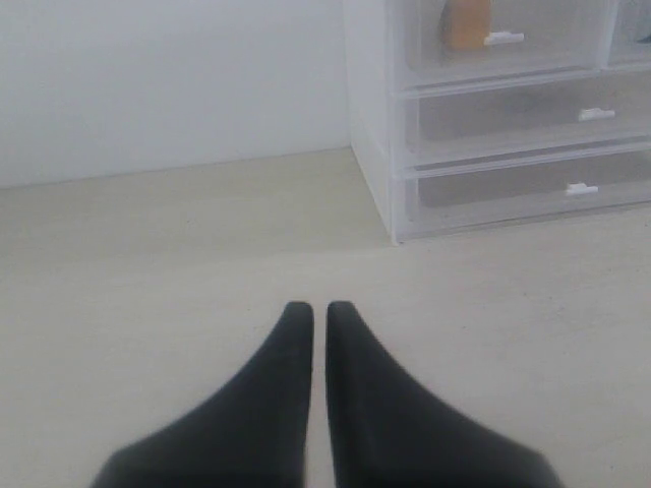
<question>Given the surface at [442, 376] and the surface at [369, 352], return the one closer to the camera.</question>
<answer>surface at [369, 352]</answer>
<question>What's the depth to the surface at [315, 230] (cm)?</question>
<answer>52.8</answer>
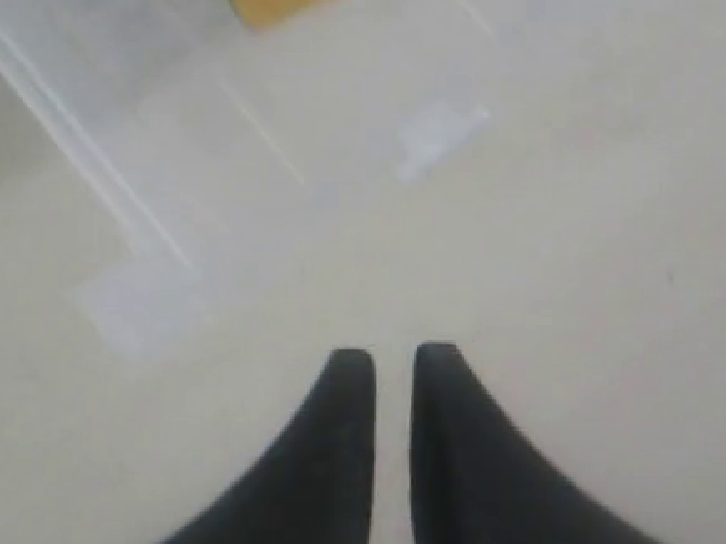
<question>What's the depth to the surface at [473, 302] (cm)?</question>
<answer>36.4</answer>
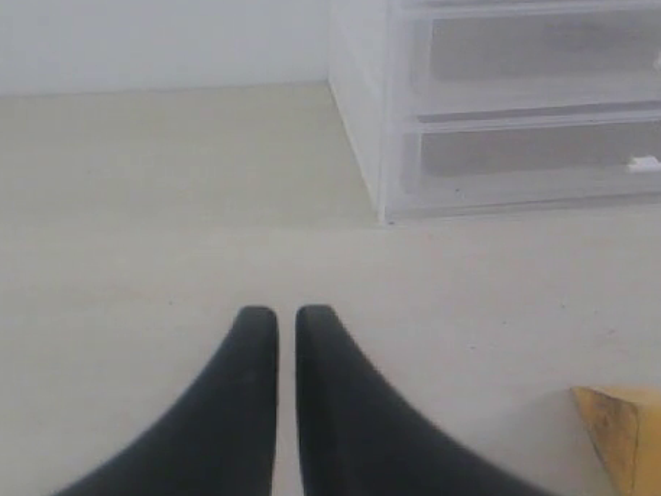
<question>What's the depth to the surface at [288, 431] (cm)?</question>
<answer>11.6</answer>
